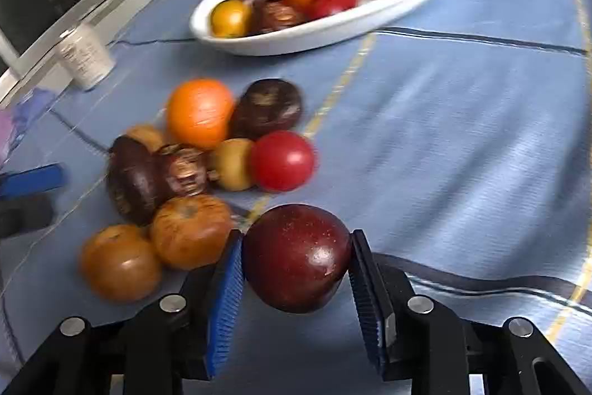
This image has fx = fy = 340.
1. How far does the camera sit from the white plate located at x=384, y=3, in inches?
7.8
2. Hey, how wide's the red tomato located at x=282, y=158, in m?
0.032
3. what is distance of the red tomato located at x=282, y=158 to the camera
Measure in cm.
16.2
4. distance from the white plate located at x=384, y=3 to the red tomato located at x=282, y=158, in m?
0.121
